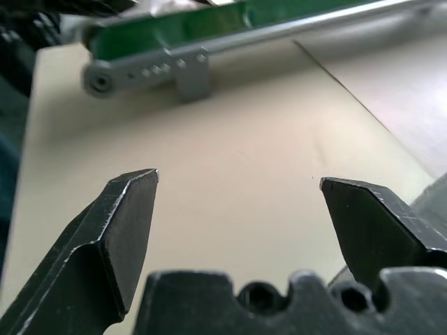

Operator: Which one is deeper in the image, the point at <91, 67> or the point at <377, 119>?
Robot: The point at <377, 119>
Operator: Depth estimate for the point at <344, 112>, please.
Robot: 319 millimetres
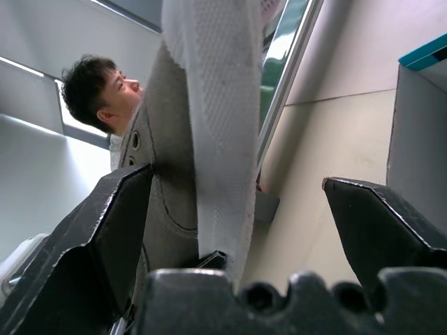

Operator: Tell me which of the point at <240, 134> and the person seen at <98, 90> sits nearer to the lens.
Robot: The point at <240, 134>
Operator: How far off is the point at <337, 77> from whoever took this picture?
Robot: 387 millimetres
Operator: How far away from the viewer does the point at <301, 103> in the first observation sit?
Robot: 333 millimetres
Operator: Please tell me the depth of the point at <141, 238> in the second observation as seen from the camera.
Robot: 83 millimetres
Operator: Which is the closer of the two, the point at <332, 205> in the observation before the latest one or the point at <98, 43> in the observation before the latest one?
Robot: The point at <332, 205> in the observation before the latest one
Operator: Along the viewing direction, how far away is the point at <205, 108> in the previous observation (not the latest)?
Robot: 334 millimetres
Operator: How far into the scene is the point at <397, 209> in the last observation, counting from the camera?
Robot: 69 millimetres
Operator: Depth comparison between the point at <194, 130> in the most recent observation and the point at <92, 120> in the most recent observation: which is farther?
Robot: The point at <92, 120> in the most recent observation
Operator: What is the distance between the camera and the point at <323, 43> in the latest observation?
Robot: 445 millimetres
